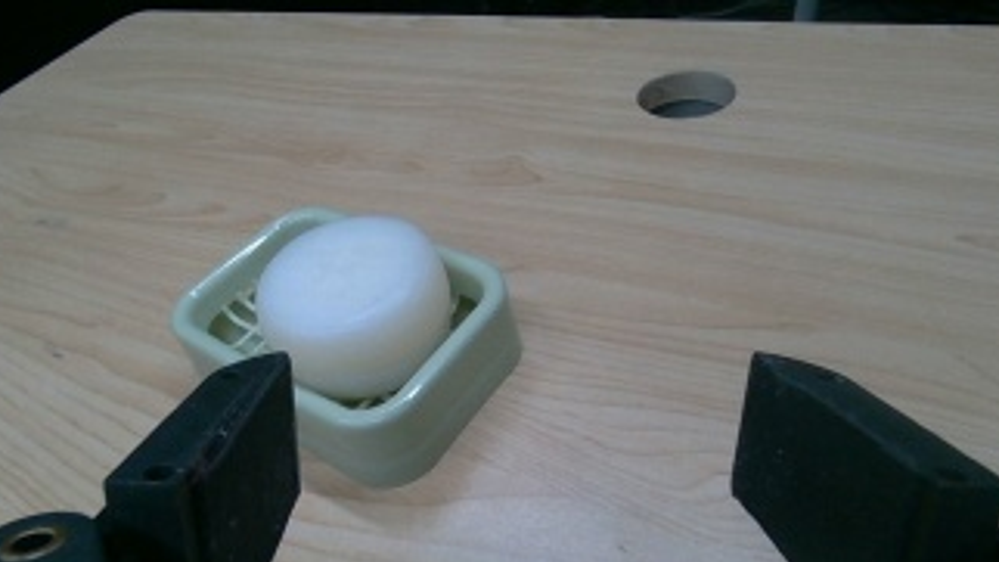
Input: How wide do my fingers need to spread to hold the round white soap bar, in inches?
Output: About 2.5 inches, judging by the image.
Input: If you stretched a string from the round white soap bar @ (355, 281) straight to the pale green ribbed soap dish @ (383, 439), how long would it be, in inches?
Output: I'd say 2.1 inches.
